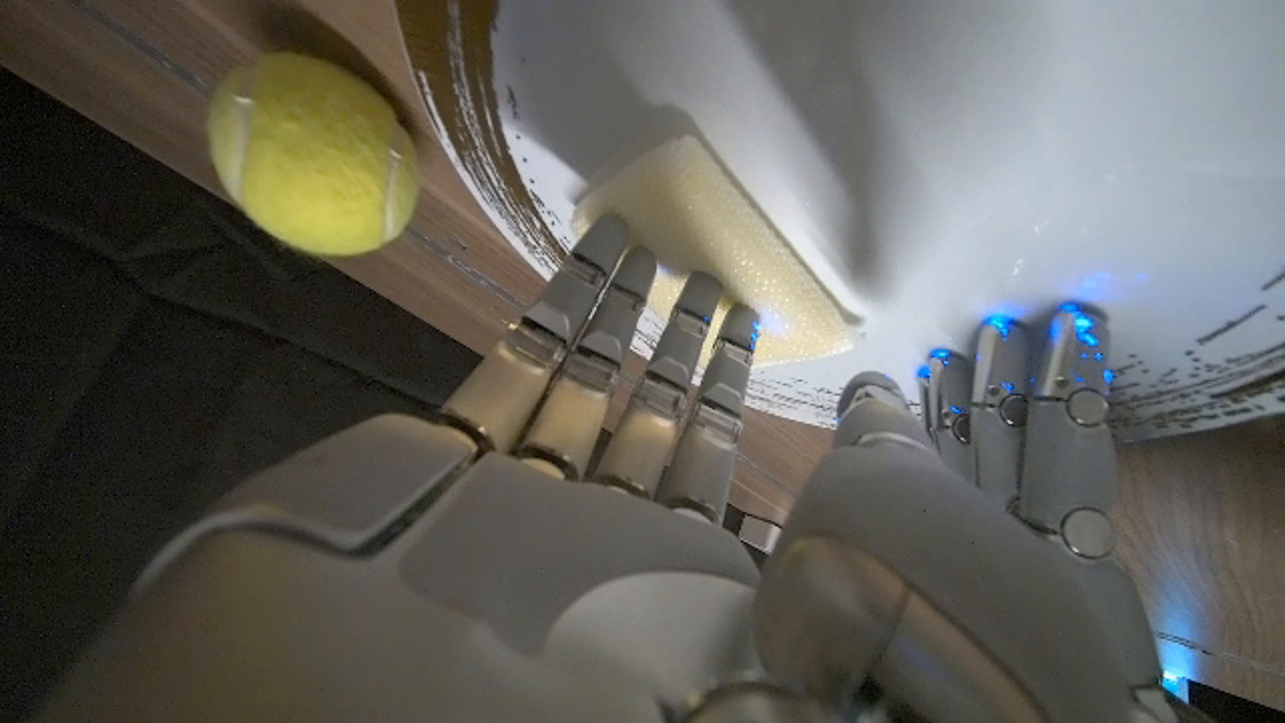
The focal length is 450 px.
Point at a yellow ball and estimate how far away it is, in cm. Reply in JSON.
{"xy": [314, 149], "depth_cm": 14.5}
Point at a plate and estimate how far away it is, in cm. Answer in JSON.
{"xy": [964, 139], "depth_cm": 9.7}
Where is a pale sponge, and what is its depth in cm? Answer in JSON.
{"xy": [753, 229], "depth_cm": 12.9}
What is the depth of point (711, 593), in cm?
6.2
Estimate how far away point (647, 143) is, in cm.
12.2
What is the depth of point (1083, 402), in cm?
12.2
